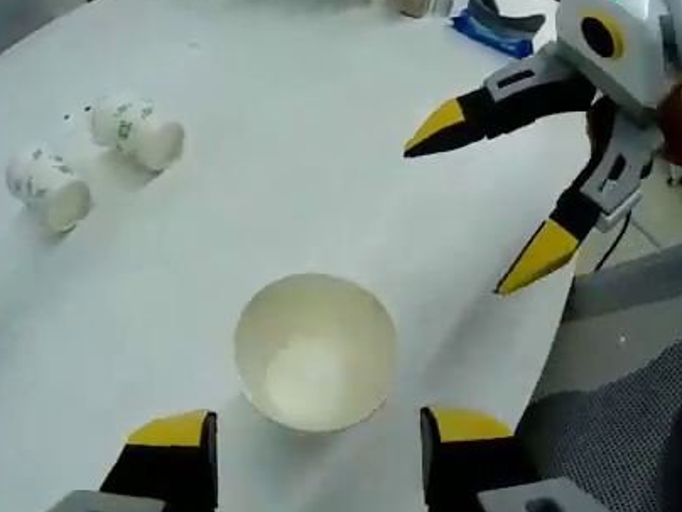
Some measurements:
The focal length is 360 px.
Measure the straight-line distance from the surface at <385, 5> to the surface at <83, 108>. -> 62.2 cm.
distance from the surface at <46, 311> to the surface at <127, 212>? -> 12.4 cm.
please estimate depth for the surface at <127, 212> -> 29.4 cm.
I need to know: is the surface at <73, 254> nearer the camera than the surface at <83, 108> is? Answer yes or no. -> Yes.
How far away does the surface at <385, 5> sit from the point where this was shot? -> 62.7 cm.
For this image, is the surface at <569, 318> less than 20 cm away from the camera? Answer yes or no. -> No.
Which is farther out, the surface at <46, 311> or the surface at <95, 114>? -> The surface at <95, 114>.
